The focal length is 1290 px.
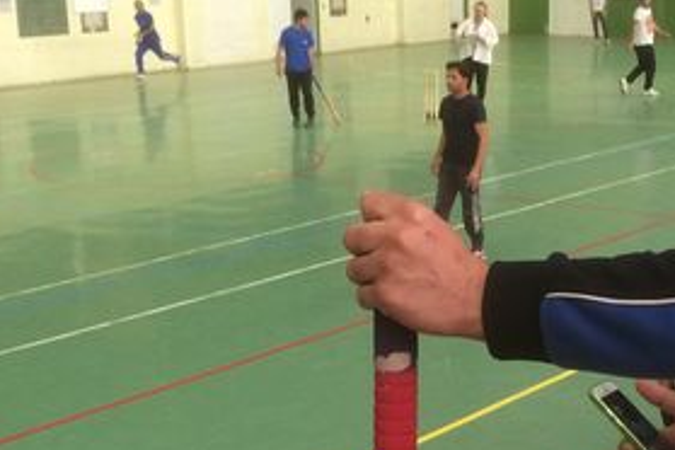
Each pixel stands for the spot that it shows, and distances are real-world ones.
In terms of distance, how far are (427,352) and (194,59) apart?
21.9 meters

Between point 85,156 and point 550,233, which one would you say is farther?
point 85,156

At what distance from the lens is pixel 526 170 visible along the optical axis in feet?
49.1

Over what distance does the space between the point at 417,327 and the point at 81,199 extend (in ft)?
41.3

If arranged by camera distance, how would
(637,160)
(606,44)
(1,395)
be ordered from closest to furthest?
1. (1,395)
2. (637,160)
3. (606,44)

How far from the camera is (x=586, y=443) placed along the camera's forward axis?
22.3ft

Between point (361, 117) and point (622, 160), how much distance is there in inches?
221

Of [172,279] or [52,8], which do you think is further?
[52,8]

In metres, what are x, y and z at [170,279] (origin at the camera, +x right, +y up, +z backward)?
(-1.33, -0.44, -10.50)

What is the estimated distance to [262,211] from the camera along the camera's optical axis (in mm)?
13042

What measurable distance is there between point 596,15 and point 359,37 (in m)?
6.25

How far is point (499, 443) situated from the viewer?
6.80 meters

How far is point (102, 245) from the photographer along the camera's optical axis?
11.8 metres

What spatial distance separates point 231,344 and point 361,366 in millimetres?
1035

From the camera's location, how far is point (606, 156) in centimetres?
1568

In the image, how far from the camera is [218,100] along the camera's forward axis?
22.9m

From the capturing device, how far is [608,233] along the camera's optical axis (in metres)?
11.6

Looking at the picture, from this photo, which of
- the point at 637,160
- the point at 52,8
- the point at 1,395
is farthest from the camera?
the point at 52,8

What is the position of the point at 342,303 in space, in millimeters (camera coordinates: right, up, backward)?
(38, -586, -9642)

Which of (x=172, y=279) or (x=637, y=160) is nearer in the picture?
(x=172, y=279)

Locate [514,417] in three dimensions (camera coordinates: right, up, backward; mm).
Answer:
(994, -1084, -7195)

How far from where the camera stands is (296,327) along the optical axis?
9049 mm

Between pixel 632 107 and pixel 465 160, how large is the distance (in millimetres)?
9704
